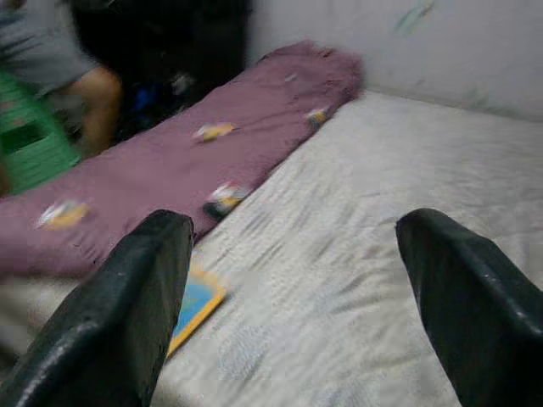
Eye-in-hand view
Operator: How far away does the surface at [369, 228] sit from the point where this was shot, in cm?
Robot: The camera is 69.0 centimeters from the surface at [369, 228].
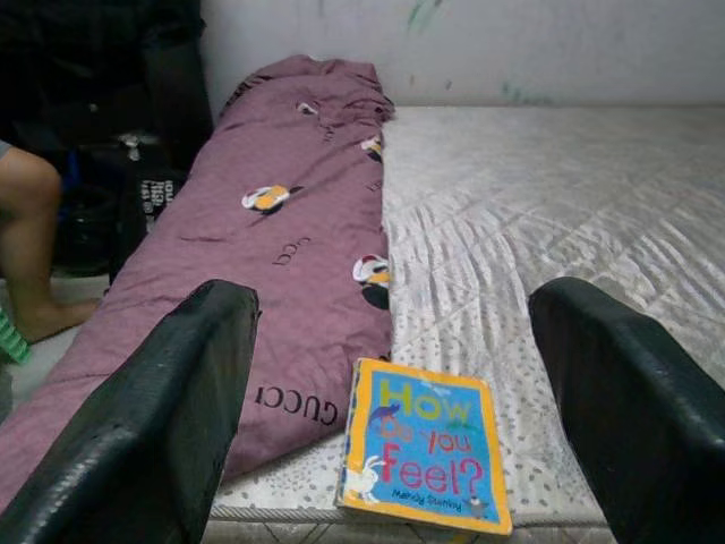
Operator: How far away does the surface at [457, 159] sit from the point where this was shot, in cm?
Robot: The camera is 111.0 centimeters from the surface at [457, 159].
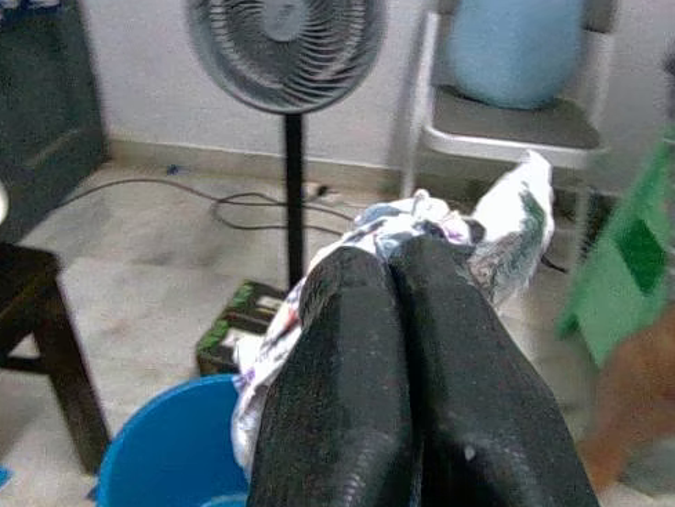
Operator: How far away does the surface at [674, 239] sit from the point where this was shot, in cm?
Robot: The camera is 66.9 centimeters from the surface at [674, 239].
